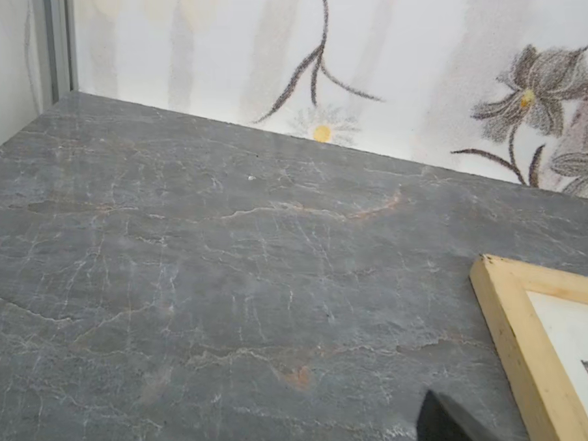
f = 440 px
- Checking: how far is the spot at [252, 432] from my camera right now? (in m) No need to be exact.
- 0.23 meters.
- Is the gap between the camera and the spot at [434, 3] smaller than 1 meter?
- Yes.
